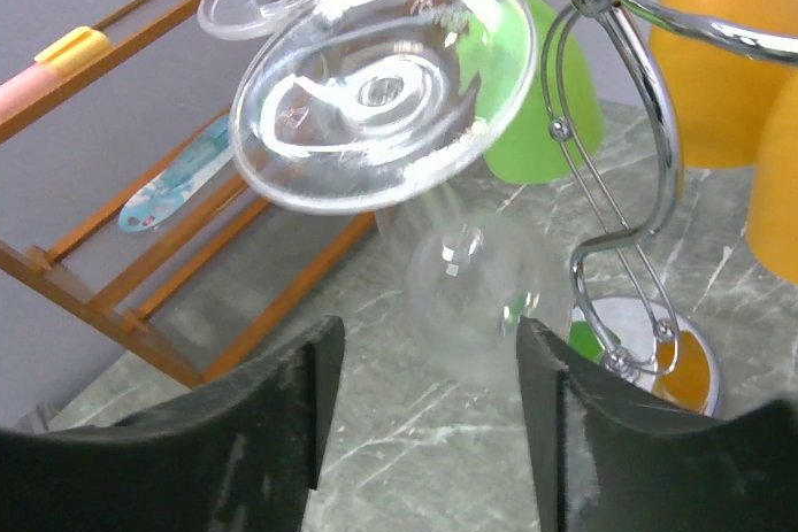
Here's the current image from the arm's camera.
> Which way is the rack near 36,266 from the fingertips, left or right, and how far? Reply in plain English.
The arm's lateral step to align the jaws with the rack near 36,266 is 11.8 inches left.
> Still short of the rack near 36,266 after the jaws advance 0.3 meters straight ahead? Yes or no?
no
